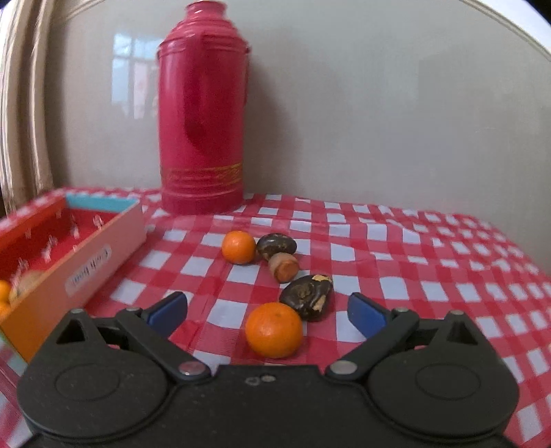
Tell me if the dark brown blotchy fruit located at [308, 297] is nearer to the camera than 40 centimeters. (Y/N)
Y

Of the spot at [68, 228] and the red-and-white checked tablecloth located at [430, 275], which lies nearer to the camera?
red-and-white checked tablecloth located at [430, 275]

What is the Euclidean distance between the red-and-white checked tablecloth located at [430, 275] and the dark brown blotchy fruit located at [308, 297] (centimetres)? Round it. Leave out the unit.
19

How far away from the viewer does the spot at [226, 283] sit (centimetres)? Round it. Leave out the unit.
26

In this picture, how far from the camera is the spot at [266, 167] (centimetres)? Round it. Leave out the unit.
51

